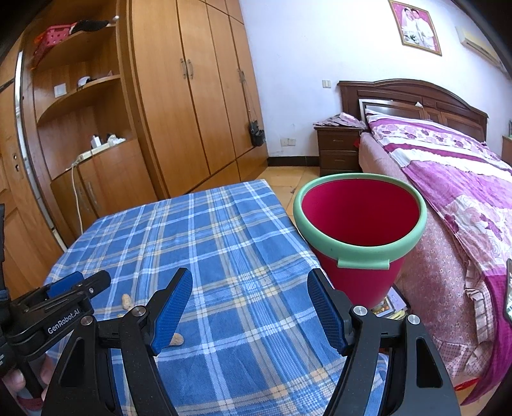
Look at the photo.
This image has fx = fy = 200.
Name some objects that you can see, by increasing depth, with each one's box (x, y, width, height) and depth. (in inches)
1. blue plaid tablecloth: [46, 180, 298, 236]; 6.7 in
2. red trash can: [293, 173, 134, 135]; 17.4 in
3. brown wooden nightstand: [314, 126, 48, 50]; 65.9 in
4. black bag: [249, 120, 17, 27]; 71.6 in

